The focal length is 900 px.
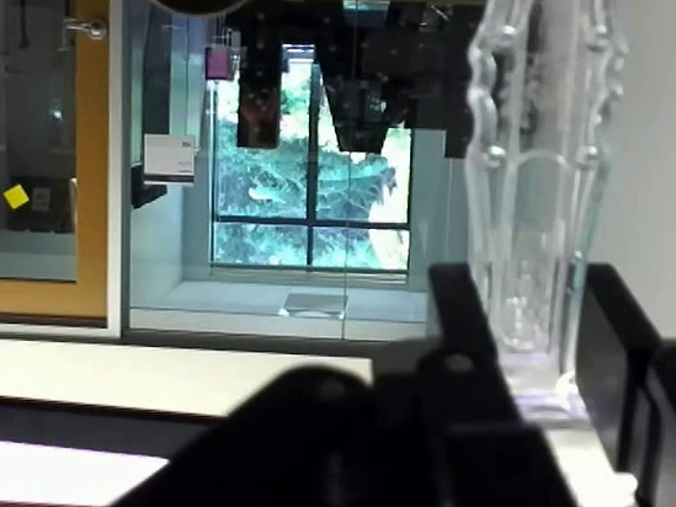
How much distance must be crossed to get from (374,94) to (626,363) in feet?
12.601

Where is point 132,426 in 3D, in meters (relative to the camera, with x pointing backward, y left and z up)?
(-0.575, 0.129, -0.109)

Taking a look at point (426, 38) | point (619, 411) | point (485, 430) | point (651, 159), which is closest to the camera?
point (485, 430)

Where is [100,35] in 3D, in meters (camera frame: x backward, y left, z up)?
(-3.699, 0.974, 0.899)

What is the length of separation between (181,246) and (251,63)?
92.1cm

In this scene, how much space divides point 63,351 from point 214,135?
1.134 metres

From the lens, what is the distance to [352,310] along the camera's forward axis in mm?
4234

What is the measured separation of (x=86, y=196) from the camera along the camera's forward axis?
3.847m

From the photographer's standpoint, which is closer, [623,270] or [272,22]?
[623,270]

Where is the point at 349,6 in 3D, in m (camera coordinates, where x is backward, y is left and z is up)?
(-3.760, -0.047, 1.039)

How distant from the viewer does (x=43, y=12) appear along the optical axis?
12.422ft

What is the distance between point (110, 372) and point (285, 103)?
4.489 ft

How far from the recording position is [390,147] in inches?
158.07

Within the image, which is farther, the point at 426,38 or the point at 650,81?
the point at 426,38

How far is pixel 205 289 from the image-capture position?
13.941ft

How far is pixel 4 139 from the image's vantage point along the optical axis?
12.930ft

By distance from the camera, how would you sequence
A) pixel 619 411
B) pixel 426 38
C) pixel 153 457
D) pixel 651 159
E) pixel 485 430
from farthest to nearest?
pixel 426 38 > pixel 651 159 > pixel 153 457 > pixel 619 411 > pixel 485 430

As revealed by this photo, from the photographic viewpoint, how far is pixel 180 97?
3.943 meters

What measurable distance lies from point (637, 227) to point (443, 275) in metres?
0.993

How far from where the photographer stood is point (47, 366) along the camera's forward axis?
3821 mm

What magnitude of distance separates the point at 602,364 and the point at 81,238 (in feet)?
12.859

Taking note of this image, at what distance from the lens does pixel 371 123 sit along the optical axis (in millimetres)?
3956
